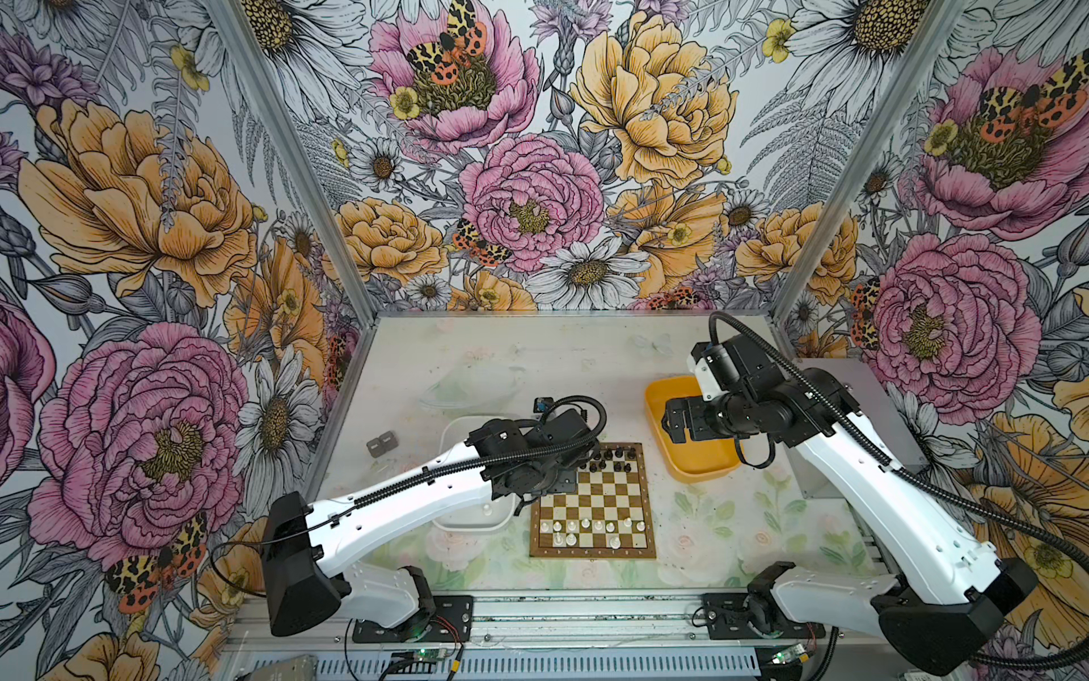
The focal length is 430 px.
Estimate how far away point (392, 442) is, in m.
0.97
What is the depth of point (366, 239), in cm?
110.0
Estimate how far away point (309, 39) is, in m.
0.78
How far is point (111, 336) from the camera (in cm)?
54.9
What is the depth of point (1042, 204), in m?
0.61
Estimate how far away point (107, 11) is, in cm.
54.8
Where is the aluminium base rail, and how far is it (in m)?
(503, 619), 0.766 m
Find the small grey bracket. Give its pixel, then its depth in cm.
(387, 441), 96.2 cm
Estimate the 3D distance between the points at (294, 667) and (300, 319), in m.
0.65
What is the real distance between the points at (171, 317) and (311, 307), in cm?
37.8
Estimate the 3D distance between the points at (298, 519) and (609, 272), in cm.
95.2
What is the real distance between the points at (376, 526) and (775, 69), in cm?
101.1
